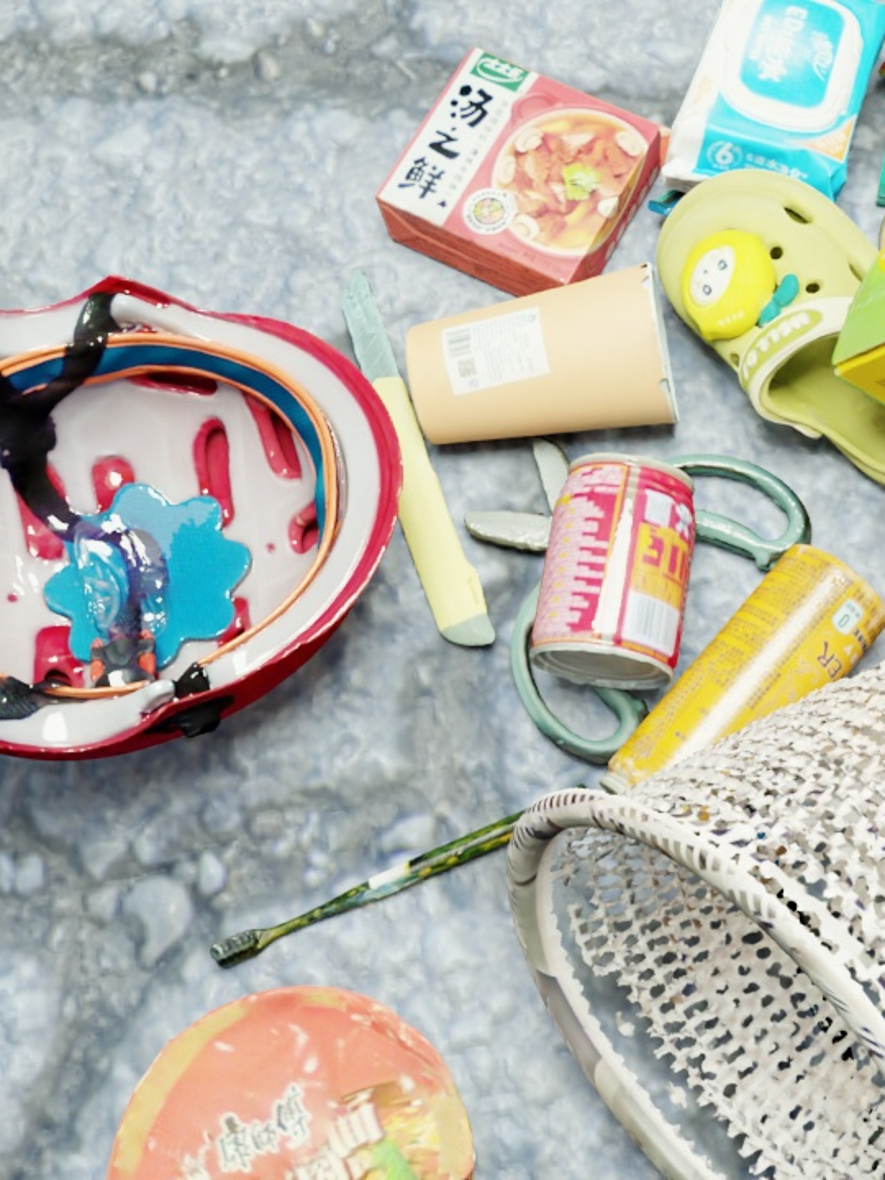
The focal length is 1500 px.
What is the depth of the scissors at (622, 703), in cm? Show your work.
Edge pixels: (766, 471), (534, 725)
True span across the view ≈ 16.5 cm
Span in the image = √((766 − 534)² + (725 − 471)²) = 344 px
Depth = focal length × true span ÷ span in the image = 1500 × 16.5 ÷ 344 = 71.9 cm
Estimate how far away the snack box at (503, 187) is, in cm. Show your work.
Edge pixels: (415, 131), (627, 228)
True span across the view ≈ 12.1 cm
Span in the image = √((627 − 415)² + (228 − 131)²) = 233 px
Depth = focal length × true span ÷ span in the image = 1500 × 12.1 ÷ 233 = 77.9 cm
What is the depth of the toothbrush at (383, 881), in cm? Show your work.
Edge pixels: (214, 959), (512, 828)
True span across the view ≈ 14.9 cm
Span in the image = √((512 − 214)² + (959 − 828)²) = 326 px
Depth = focal length × true span ÷ span in the image = 1500 × 14.9 ÷ 326 = 68.6 cm
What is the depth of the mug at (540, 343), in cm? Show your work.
Edge pixels: (406, 381), (667, 343)
True span across the view ≈ 12.9 cm
Span in the image = √((667 − 406)² + (381 − 343)²) = 264 px
Depth = focal length × true span ÷ span in the image = 1500 × 12.9 ÷ 264 = 73.3 cm
